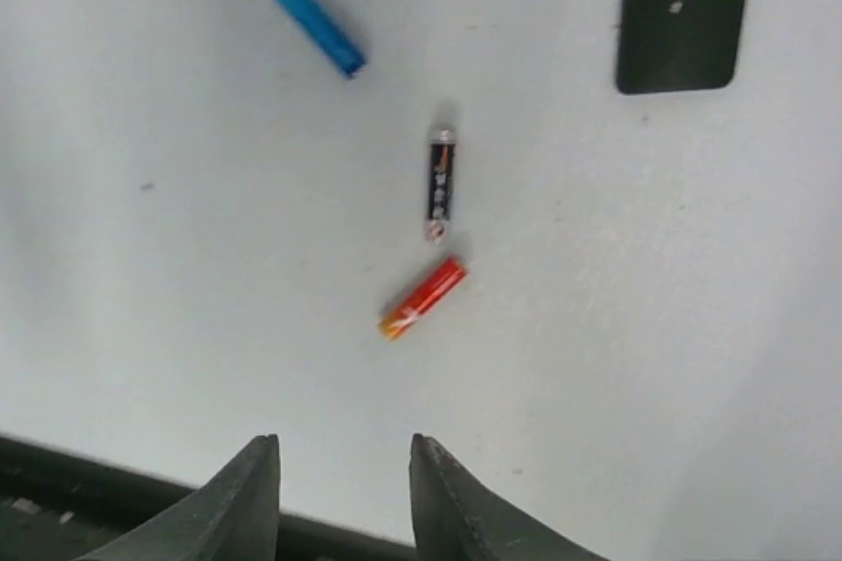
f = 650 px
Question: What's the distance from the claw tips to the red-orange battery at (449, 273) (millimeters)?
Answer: ~128 millimeters

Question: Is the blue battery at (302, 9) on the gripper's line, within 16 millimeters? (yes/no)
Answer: no

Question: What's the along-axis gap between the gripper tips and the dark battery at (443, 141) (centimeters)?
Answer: ~14.2 centimeters

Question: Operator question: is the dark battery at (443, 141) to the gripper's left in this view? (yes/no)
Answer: no

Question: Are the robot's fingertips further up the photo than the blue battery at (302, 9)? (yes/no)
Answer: no

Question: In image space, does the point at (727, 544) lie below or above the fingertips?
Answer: below

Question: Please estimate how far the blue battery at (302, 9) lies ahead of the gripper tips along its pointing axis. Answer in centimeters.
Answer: ~16.5 centimeters

